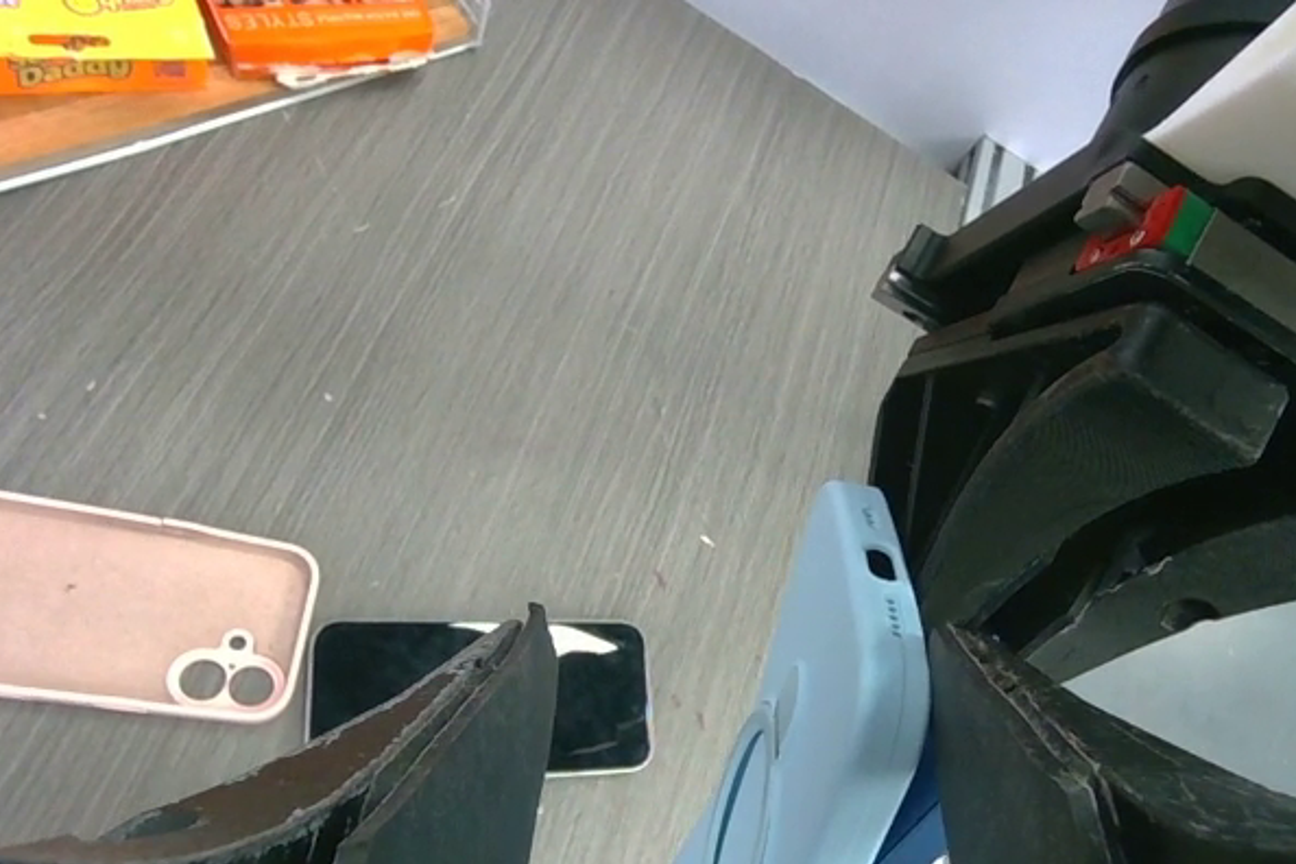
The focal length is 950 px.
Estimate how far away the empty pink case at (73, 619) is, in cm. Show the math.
True span ≈ 8.0 cm
Edges: (64, 703), (87, 504)
Apparent span = √((87 − 64)² + (703 − 504)²) = 200 px
Distance = focal length × true span ÷ apparent span = 950 × 8.0 ÷ 200 = 38.0 cm
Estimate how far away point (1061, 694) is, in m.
0.109
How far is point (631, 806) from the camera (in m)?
0.434
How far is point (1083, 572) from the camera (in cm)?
16.1
